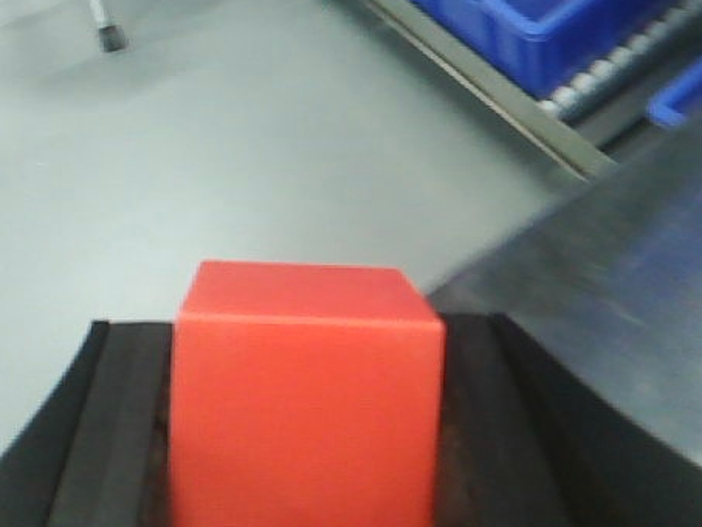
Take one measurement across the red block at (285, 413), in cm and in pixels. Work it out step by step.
Physical span ≈ 3.3 cm
Edges: (171, 409), (437, 420)
Apparent span = sqrt((437 - 171)^2 + (420 - 409)^2) = 266 px
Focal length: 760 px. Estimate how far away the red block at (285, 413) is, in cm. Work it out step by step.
Depth = focal length * physical span / apparent span = 760 * 3.3 / 266 = 9.4 cm
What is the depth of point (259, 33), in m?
1.505
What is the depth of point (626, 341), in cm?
31.2
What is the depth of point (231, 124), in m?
1.366
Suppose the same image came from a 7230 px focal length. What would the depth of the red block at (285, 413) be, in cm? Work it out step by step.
Depth = focal length * physical span / apparent span = 7230 * 3.3 / 266 = 89.7 cm
